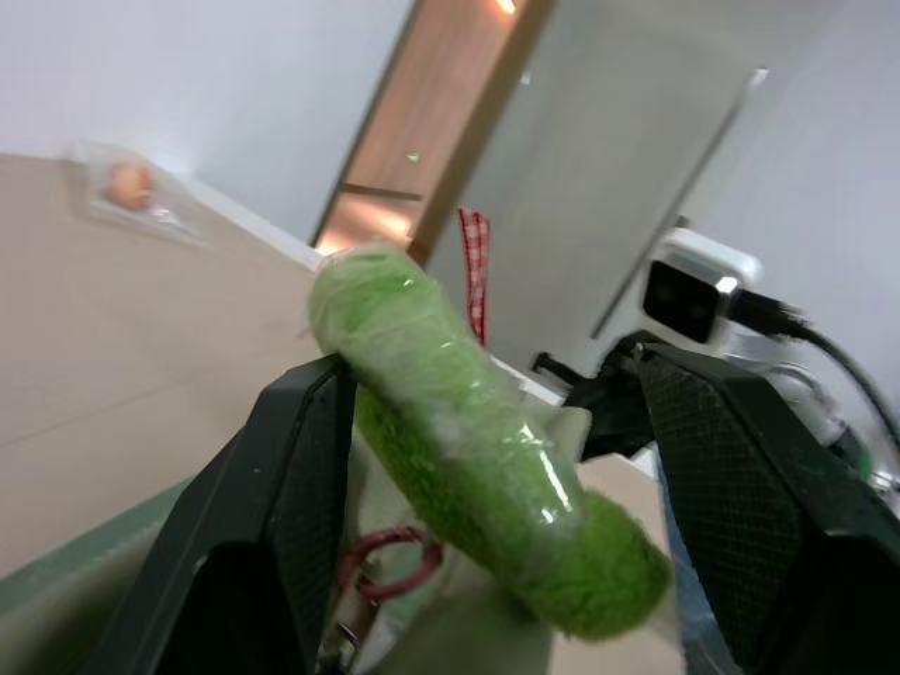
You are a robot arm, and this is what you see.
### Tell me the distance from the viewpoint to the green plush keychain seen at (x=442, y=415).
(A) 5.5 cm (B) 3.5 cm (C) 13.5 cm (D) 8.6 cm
D

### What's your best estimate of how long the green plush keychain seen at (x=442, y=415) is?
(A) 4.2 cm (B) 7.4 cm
B

